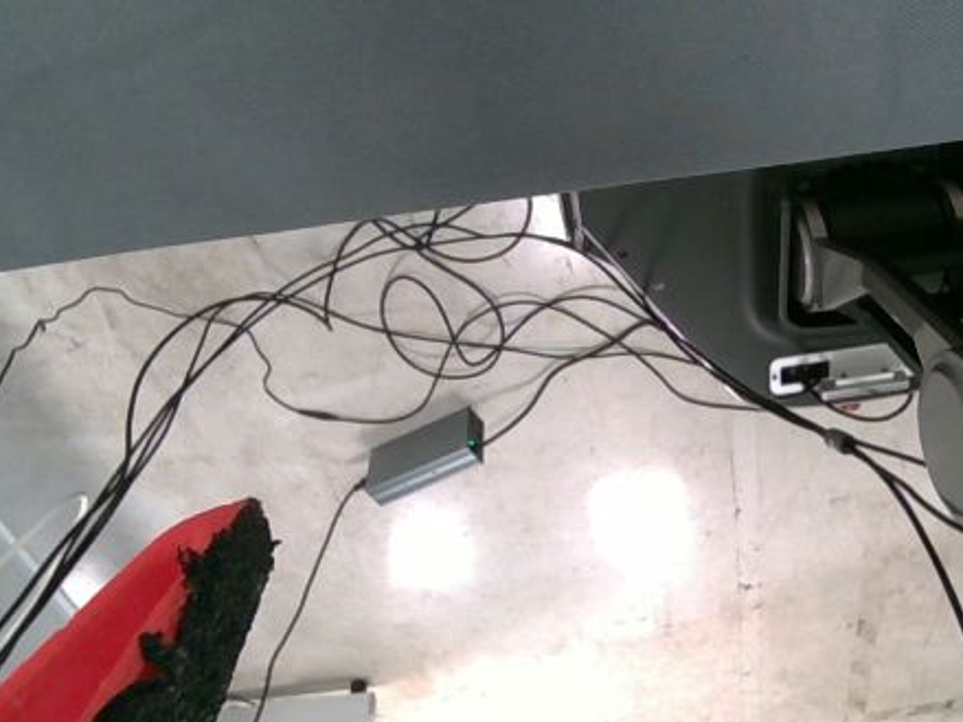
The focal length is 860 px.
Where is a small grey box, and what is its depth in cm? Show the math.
Pixel: (439, 448)
Edge pixels: (368, 480), (484, 430)
Span in pixels = √((484 - 368)² + (480 - 430)²) = 126 px
Real span ≈ 21.1 cm
Distance from the camera = focal length × real span / span in pixels = 860 × 21.1 / 126 = 144.0 cm
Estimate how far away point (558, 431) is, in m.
1.470
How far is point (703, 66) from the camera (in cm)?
21.3
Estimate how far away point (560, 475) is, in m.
1.535
